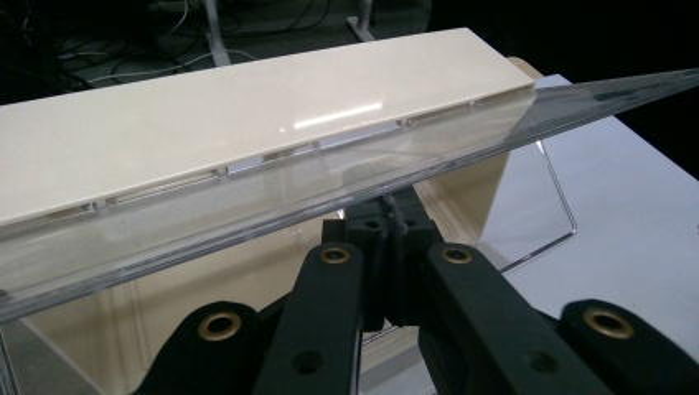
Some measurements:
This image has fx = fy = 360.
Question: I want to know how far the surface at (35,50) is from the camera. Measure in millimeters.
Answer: 1204

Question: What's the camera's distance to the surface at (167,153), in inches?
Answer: 5.6

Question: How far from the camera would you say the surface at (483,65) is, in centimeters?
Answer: 20.8

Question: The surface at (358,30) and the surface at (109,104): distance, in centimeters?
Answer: 190.7

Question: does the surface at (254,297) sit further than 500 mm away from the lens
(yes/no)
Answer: no

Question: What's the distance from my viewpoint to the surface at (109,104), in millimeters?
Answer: 154

